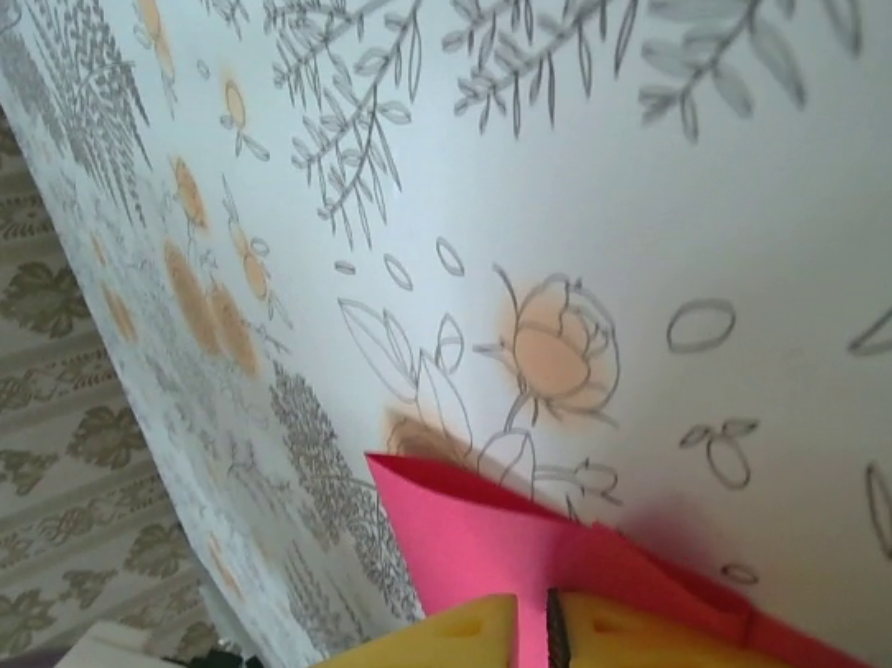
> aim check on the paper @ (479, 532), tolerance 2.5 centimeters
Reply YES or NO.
YES.
